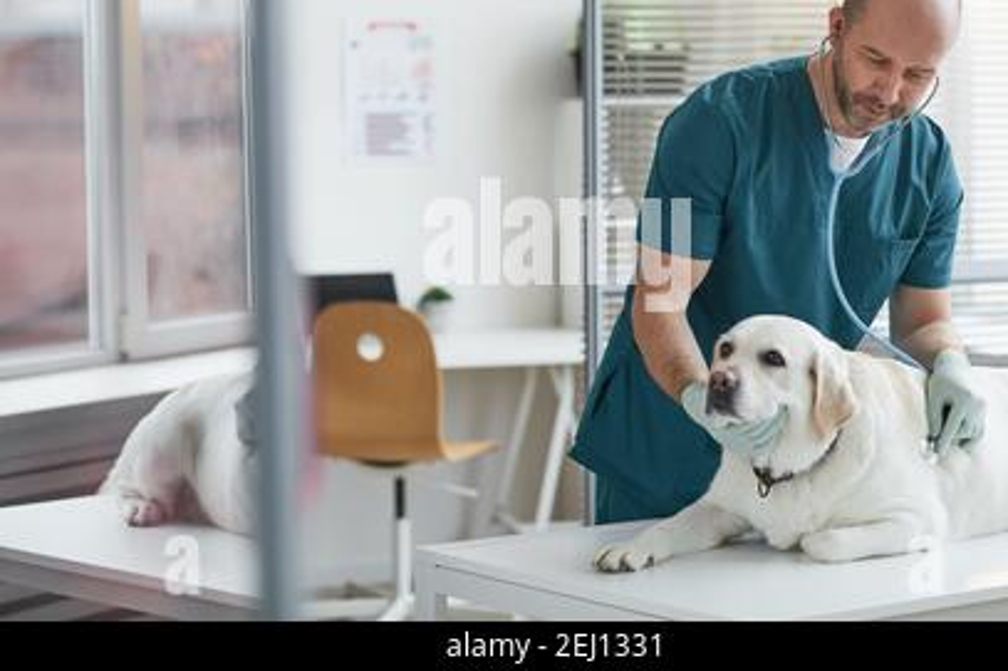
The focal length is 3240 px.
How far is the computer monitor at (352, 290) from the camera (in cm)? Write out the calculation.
Edge pixels: (308, 295), (396, 284)
Actual size: about 20.2 cm
Apparent size = sqrt((396 - 308)^2 + (295 - 284)^2) = 89 px
Distance from the camera = focal length * actual size / apparent size = 3240 * 20.2 / 89 = 735.4 cm
